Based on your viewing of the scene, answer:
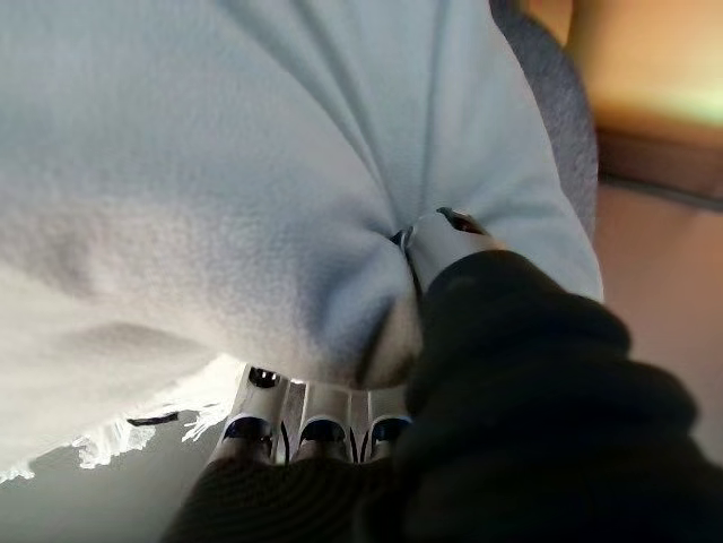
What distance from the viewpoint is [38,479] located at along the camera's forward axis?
824 millimetres

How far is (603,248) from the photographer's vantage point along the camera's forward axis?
912mm

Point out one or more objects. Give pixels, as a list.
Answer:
- fabric [226,170]
